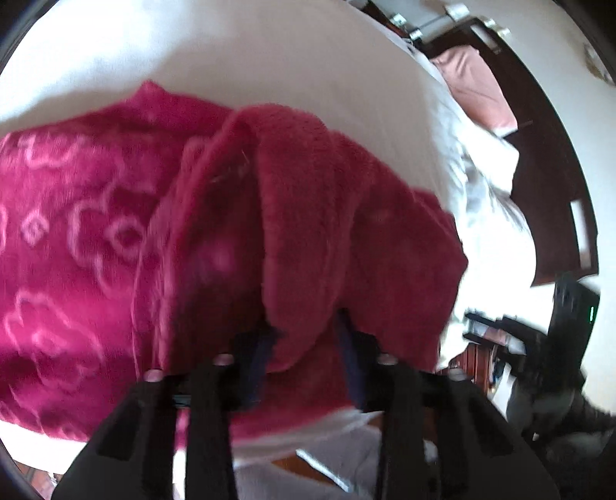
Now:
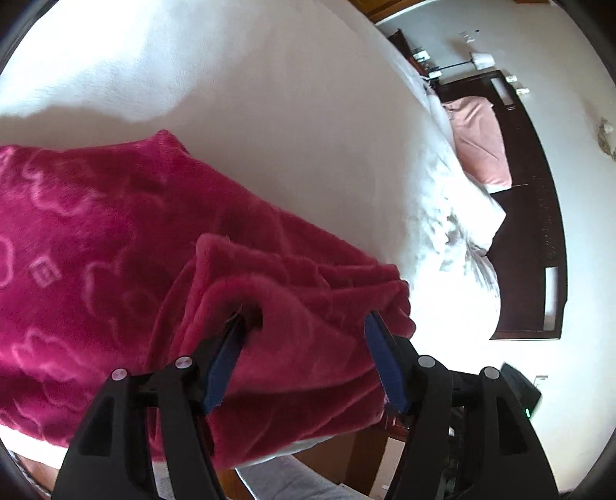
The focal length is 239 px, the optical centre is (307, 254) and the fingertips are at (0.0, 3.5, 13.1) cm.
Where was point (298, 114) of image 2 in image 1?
[280, 60]
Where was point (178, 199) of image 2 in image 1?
[165, 132]
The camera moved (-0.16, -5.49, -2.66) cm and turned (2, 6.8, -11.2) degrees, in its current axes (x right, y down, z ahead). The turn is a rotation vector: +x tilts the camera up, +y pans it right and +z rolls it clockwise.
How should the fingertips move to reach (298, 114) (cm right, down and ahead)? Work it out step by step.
Same point in image 1: (280, 60)
Lens distortion: too large to triangulate
Depth by eye ~ 22.7 cm
Right of the camera ~ -1.0 cm
Down from the camera ~ -15.2 cm
From the fingertips = (right, down, depth) - fingertips = (-1.0, -15.2, 22.7) - (0.0, 3.5, 13.1) = (-1.0, -18.7, 9.6) cm
Would the fingertips close on that exact spot? no
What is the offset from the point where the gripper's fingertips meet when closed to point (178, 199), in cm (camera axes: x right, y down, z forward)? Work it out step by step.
Same point in image 1: (165, 132)
Lens distortion: too large to triangulate
Depth by eye ~ 13.4 cm
Right of the camera ~ -8.3 cm
Down from the camera ~ -3.5 cm
From the fingertips = (right, down, depth) - fingertips = (-8.3, -3.5, 13.4) - (0.0, 3.5, 13.1) = (-8.3, -7.0, 0.3) cm
Would the fingertips close on that exact spot? no
